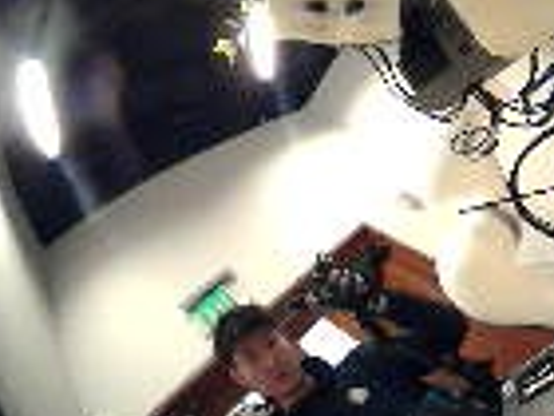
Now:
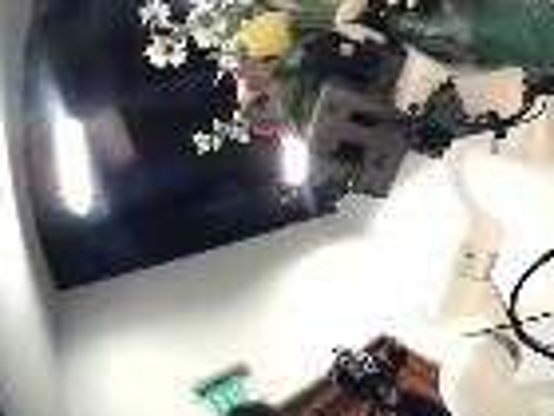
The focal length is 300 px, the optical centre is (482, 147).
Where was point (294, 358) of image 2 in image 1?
[279, 258]
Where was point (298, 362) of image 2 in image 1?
[283, 262]
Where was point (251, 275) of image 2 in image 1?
[229, 178]
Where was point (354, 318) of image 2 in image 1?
[335, 215]
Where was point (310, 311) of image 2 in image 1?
[292, 207]
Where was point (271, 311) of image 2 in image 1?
[252, 212]
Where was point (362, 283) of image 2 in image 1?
[342, 175]
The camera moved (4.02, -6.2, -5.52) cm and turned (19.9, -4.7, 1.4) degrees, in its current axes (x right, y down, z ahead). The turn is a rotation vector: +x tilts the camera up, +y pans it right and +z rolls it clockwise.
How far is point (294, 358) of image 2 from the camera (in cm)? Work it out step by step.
In image 1: (279, 258)
Lens distortion: too large to triangulate
Depth by eye: about 126.3 cm
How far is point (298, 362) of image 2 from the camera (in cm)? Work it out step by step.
In image 1: (283, 262)
Lens distortion: too large to triangulate
Depth by eye: about 124.6 cm
